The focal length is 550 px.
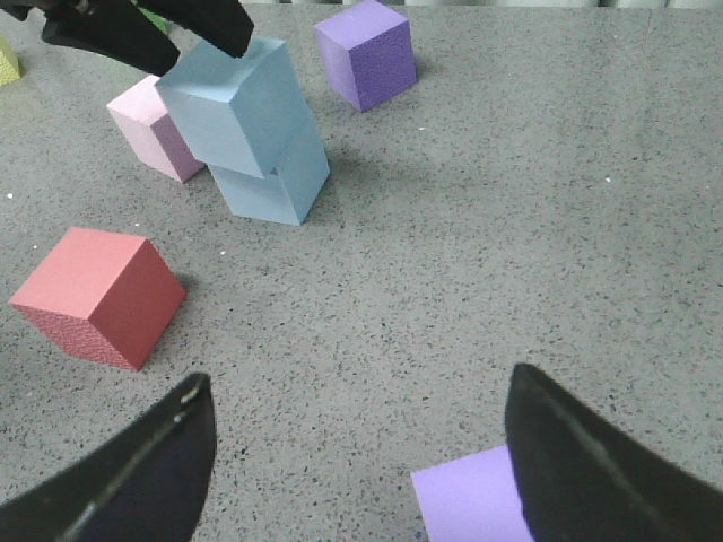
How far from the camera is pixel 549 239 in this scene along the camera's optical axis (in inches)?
14.24

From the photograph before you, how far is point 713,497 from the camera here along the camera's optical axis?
0.226 ft

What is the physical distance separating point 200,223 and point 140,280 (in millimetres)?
101

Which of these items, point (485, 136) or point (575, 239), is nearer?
point (575, 239)

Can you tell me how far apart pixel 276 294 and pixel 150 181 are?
18.6 centimetres

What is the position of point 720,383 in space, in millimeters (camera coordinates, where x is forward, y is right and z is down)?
(284, 183, 64)

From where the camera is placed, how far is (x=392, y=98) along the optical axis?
49.4cm

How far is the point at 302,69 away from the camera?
1.813 feet

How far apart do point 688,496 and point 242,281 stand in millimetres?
340

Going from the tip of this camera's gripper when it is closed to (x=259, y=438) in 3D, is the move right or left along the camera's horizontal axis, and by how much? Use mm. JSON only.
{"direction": "left", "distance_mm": 58}

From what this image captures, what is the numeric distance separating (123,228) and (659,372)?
1.265 ft

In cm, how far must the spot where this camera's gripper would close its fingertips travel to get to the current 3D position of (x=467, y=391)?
20.1

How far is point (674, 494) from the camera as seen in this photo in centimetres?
7.0

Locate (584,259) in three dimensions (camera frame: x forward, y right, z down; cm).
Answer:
(34.8, 14.1, 0.1)

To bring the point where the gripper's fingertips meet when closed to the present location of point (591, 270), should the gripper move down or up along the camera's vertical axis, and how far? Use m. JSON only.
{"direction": "up", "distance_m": 0.024}

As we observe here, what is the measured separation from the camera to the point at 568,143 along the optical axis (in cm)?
41.6

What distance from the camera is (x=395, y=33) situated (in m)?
0.46

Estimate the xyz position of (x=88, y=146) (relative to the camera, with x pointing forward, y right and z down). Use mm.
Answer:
(531, -255, -106)

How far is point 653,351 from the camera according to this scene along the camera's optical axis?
0.30m

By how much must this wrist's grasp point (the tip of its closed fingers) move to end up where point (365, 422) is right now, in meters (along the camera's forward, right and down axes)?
(0.188, 0.001, 0.058)

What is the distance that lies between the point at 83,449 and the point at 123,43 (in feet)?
0.77

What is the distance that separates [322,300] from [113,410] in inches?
5.59

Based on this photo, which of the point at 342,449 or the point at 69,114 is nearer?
the point at 342,449

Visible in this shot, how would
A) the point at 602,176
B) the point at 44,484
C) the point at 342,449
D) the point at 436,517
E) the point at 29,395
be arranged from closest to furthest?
the point at 44,484 → the point at 436,517 → the point at 342,449 → the point at 29,395 → the point at 602,176

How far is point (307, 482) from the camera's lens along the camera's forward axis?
28.9cm

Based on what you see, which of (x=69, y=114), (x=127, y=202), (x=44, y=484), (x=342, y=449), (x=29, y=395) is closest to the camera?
(x=44, y=484)

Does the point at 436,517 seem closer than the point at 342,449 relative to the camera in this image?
Yes
